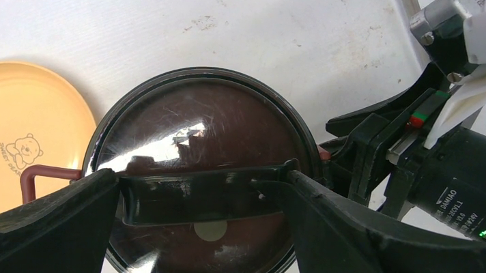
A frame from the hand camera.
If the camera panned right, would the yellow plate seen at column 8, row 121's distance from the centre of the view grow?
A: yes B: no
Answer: A
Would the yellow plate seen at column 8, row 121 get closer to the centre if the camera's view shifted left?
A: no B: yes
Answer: B
